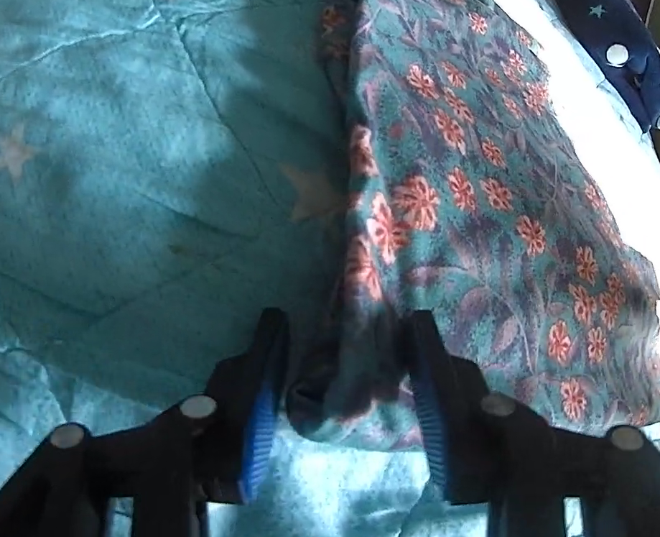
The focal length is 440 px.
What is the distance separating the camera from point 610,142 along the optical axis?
0.334 m

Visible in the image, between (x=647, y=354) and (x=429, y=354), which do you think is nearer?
(x=429, y=354)

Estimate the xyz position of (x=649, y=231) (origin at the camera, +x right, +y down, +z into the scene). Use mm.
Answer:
(268, -24, 303)

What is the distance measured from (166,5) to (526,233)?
17.1 centimetres

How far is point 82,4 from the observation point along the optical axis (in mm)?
134

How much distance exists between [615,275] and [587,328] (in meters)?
0.052

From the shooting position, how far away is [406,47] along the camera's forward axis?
0.572 ft

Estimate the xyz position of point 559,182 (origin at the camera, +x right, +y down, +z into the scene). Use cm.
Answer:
(11.9, -4.2, 20.6)

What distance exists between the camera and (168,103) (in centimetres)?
13.1

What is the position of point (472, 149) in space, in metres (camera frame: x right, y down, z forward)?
(0.058, -0.048, 0.170)

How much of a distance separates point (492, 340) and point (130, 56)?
0.155m

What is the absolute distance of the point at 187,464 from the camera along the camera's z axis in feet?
0.217

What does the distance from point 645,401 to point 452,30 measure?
23.2cm

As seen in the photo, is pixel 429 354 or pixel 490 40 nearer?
pixel 429 354

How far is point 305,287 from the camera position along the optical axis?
129 millimetres

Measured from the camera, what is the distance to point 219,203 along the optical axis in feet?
0.413

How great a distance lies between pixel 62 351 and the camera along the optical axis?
0.097 meters

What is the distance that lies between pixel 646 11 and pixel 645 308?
130.0 centimetres

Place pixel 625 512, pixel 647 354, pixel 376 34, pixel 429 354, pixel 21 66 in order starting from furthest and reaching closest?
pixel 647 354
pixel 376 34
pixel 21 66
pixel 429 354
pixel 625 512

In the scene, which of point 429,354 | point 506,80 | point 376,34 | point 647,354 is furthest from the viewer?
point 506,80

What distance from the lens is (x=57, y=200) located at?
10.8 cm

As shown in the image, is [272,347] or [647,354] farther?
[647,354]

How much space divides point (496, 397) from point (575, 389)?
9.6cm
